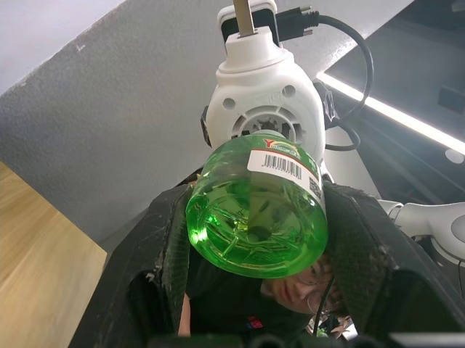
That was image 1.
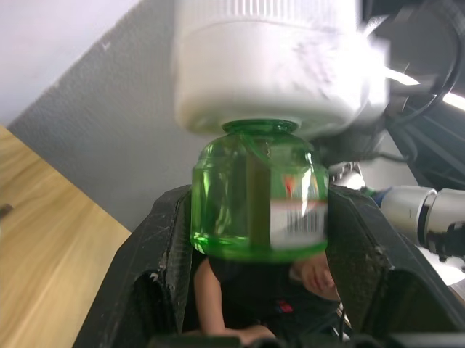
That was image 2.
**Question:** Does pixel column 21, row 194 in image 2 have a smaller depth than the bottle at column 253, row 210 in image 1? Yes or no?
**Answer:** no

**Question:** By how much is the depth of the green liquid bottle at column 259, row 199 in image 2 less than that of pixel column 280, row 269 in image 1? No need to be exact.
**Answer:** 2 centimetres

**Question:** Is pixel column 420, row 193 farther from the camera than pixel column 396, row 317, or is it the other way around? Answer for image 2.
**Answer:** pixel column 420, row 193

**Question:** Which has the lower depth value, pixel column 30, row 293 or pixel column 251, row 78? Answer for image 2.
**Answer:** pixel column 251, row 78

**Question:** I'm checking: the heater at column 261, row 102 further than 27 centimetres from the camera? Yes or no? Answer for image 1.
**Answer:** no

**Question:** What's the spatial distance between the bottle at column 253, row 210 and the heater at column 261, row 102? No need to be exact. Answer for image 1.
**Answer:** about 6 centimetres

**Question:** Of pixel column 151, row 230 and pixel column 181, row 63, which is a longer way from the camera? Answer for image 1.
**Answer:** pixel column 181, row 63

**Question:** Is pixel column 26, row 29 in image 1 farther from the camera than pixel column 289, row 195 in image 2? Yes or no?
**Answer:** yes

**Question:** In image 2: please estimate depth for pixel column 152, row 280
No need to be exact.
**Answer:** about 6 centimetres

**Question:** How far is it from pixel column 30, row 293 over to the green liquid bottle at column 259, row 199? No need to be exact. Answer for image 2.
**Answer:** about 29 centimetres

